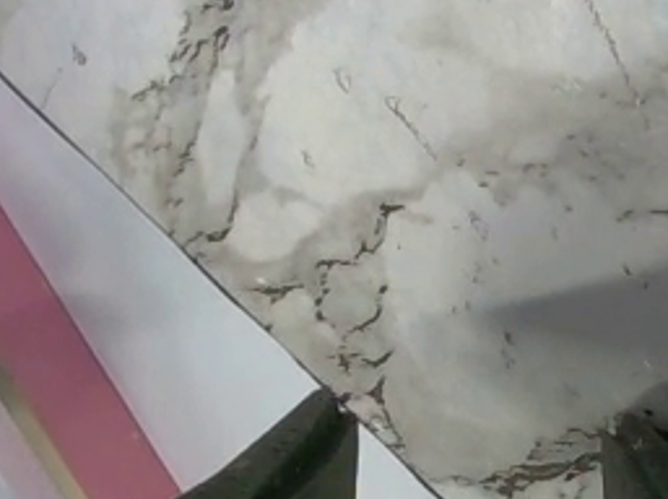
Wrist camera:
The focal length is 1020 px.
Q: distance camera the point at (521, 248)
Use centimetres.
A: Close to 14.5 centimetres.
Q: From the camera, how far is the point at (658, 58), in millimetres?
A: Approximately 117 millimetres.
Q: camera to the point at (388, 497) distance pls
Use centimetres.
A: Somewhere near 19.7 centimetres.
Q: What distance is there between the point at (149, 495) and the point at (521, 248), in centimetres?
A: About 15.0 centimetres.
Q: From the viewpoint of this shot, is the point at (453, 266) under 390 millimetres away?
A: Yes
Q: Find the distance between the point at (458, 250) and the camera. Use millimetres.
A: Close to 155 millimetres.
